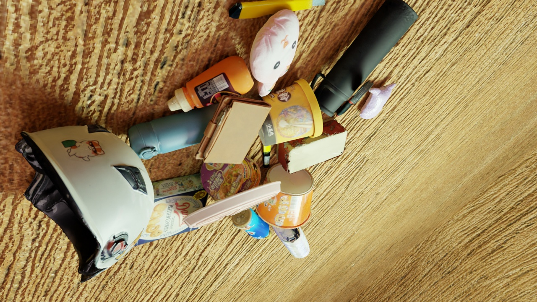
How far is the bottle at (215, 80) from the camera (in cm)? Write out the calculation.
Opposite edges: (169, 109), (248, 69)
Real span parallel to the image plane ≈ 15.0 cm
Span in the image = √((248 − 169)² + (109 − 69)²) = 89 px
Focal length ≈ 380 px
Distance from the camera = focal length × real span ÷ span in the image = 380 × 15.0 ÷ 89 = 64.0 cm
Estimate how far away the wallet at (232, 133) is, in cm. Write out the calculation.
Opposite edges: (248, 98), (217, 163)
Real span parallel to the image plane ≈ 12.7 cm
Span in the image = √((248 − 217)² + (163 − 98)²) = 72 px
Distance from the camera = focal length × real span ÷ span in the image = 380 × 12.7 ÷ 72 = 67.0 cm
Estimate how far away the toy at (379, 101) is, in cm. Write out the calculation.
Opposite edges: (360, 116), (396, 84)
Real span parallel to the image plane ≈ 12.0 cm
Span in the image = √((396 − 360)² + (116 − 84)²) = 48 px
Distance from the camera = focal length × real span ÷ span in the image = 380 × 12.0 ÷ 48 = 95.0 cm
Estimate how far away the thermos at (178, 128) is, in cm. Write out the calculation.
Opposite edges: (128, 137), (214, 113)
Real span parallel to the image plane ≈ 16.1 cm
Span in the image = √((214 − 128)² + (137 − 113)²) = 89 px
Distance from the camera = focal length × real span ÷ span in the image = 380 × 16.1 ÷ 89 = 68.7 cm
